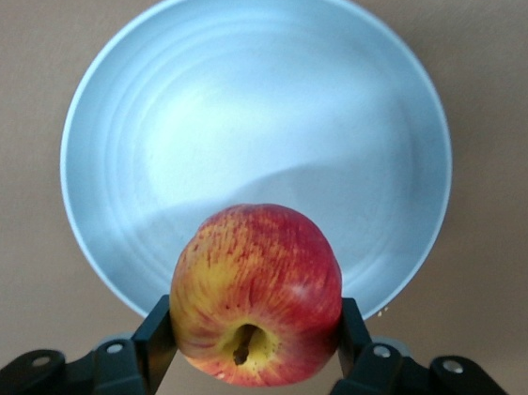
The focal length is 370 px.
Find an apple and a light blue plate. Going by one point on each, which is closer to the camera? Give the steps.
Apple: at (256, 290), depth ≈ 12.1 cm
Light blue plate: at (256, 90), depth ≈ 18.8 cm
Depths: 12.1 < 18.8
Closer: apple
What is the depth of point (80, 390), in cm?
10.2
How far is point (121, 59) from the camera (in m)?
0.172
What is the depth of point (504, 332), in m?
0.257
